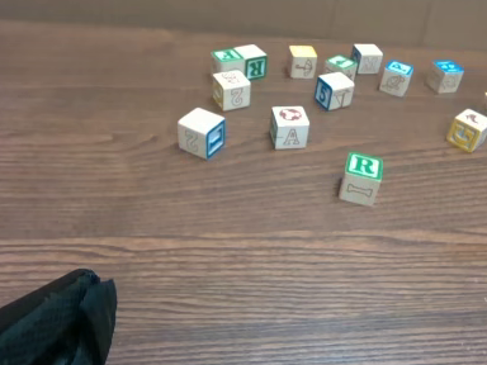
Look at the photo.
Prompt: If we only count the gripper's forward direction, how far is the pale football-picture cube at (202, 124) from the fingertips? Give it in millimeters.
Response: 259 mm

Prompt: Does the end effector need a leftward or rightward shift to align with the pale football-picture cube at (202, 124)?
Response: left

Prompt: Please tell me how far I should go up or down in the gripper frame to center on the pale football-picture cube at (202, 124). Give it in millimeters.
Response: down: 66 mm

